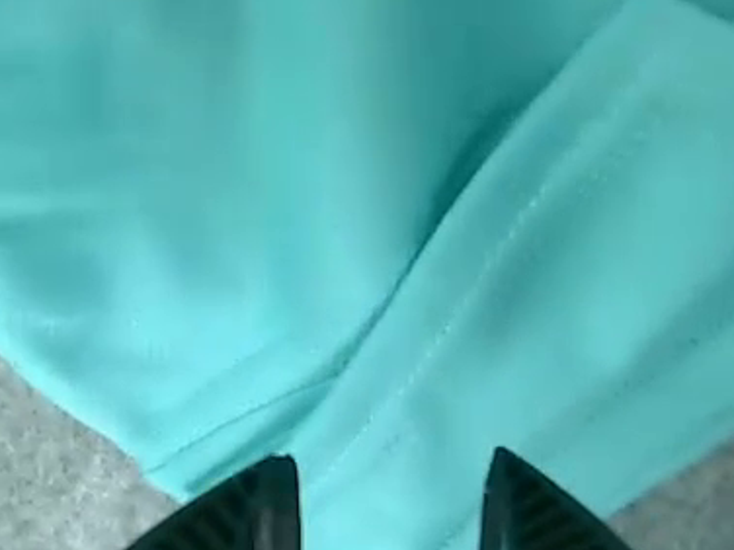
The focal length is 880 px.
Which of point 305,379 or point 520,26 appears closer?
point 520,26

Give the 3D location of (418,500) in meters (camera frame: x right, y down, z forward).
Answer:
(0.010, 0.045, 0.173)

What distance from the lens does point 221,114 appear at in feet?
0.457

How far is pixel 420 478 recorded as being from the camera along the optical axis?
17.0 centimetres

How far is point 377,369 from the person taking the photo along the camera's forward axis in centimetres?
15.8

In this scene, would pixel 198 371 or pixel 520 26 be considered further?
pixel 198 371

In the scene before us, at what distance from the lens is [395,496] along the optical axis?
0.172 metres

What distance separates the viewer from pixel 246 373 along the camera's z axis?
0.523 feet

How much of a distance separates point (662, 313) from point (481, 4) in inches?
2.40

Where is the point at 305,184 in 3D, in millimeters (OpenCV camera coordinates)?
(-10, -15, 144)

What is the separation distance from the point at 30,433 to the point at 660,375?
120mm

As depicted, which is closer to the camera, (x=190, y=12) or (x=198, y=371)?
(x=190, y=12)

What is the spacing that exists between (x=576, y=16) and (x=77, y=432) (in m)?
0.115

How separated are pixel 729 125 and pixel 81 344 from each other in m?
0.110

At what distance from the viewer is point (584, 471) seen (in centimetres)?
17.5

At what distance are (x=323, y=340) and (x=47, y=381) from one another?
0.049 m

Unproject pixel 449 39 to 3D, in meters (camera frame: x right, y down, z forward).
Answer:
(0.013, -0.036, 0.137)

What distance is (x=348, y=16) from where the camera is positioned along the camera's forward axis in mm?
134

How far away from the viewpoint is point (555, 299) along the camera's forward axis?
0.153 m

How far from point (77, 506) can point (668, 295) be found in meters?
0.120

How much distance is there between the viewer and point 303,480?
16.9 centimetres
